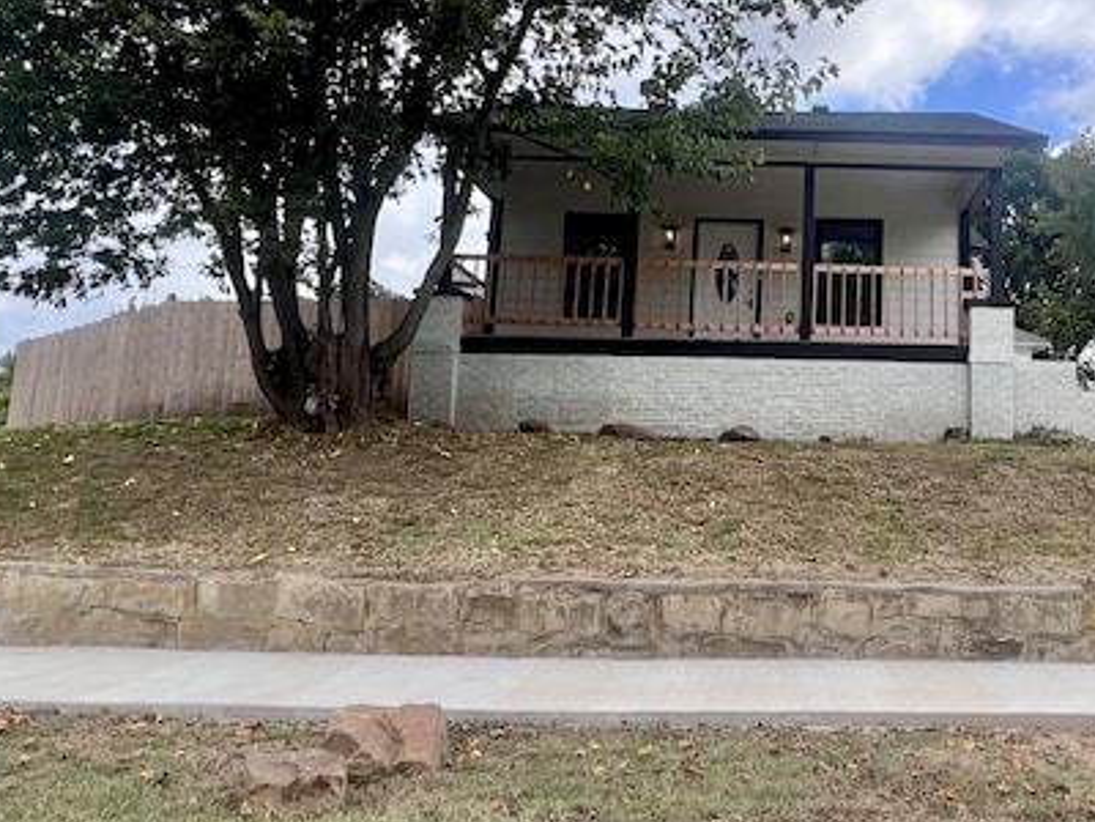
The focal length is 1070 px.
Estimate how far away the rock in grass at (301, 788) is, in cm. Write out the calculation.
Edges: (238, 783), (350, 783)
Real span ≈ 39.6 cm
Apparent span = 350 − 238 = 112 px
Distance = focal length × real span / apparent span = 1070 × 39.6 / 112 = 378.3 cm
